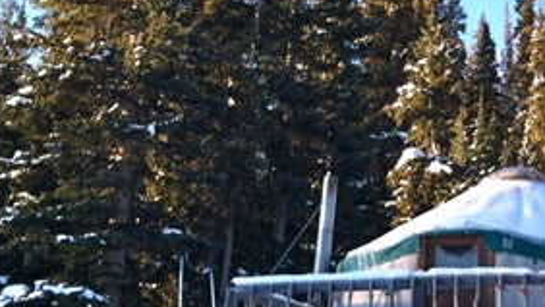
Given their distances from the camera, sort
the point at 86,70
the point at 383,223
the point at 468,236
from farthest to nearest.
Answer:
the point at 383,223, the point at 86,70, the point at 468,236

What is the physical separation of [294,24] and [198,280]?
7.04 meters

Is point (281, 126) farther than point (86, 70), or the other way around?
point (281, 126)

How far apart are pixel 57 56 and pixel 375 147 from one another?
1029cm

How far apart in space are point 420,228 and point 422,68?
15.9 m

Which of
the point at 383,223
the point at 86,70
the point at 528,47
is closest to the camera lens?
the point at 86,70

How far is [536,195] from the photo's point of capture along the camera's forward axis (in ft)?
48.7

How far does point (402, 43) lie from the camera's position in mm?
36137

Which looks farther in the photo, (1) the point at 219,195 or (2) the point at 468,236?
(1) the point at 219,195

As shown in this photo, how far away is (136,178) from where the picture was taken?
62.7ft

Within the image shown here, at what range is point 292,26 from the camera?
77.7 ft

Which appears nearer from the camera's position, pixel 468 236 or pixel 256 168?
pixel 468 236

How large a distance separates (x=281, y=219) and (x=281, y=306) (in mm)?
8570

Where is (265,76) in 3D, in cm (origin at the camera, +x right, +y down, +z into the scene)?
(-14, -182, 2165)

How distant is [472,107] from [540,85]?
3708 mm

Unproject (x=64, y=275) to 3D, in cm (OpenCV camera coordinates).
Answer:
(-412, 245, 1858)

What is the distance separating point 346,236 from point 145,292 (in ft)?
19.7

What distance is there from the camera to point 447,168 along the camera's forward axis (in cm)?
2416

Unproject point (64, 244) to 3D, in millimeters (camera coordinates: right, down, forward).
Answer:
(-3993, 1779, 18051)

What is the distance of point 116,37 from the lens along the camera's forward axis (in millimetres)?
20175

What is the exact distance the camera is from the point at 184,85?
18.9 meters

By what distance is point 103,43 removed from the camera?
63.4 ft

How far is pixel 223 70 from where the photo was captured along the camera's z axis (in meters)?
20.8
